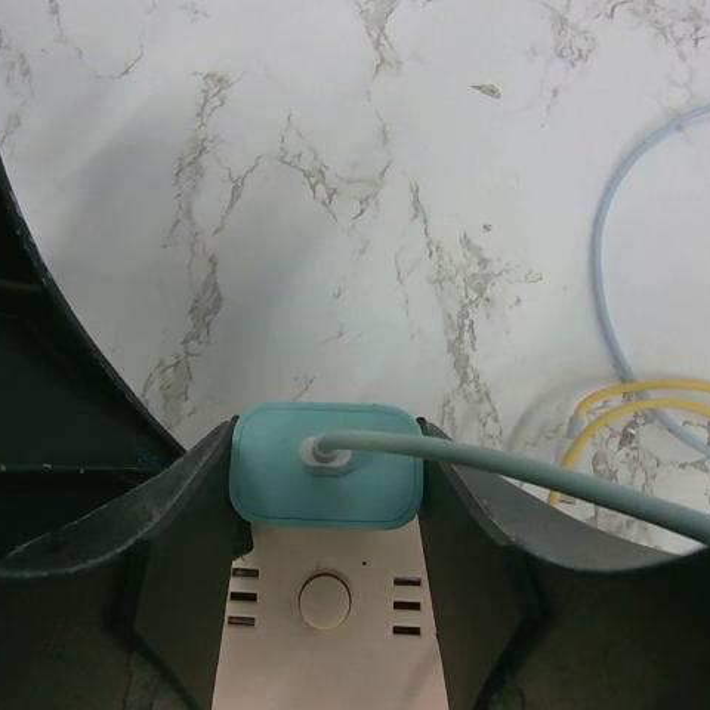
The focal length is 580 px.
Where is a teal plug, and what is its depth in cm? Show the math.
Pixel: (278, 481)
Edges: (231, 462), (422, 468)
Size in the image = √((422 - 231)² + (468 - 462)²) = 191 px
Physical size ≈ 4.2 cm
Distance from the camera = focal length × physical size / size in the image = 580 × 4.2 / 191 = 12.8 cm
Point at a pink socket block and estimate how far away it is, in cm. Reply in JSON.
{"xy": [327, 629], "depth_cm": 15.7}
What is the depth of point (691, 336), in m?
0.206
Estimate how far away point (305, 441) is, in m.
0.127
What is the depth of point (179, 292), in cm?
21.6
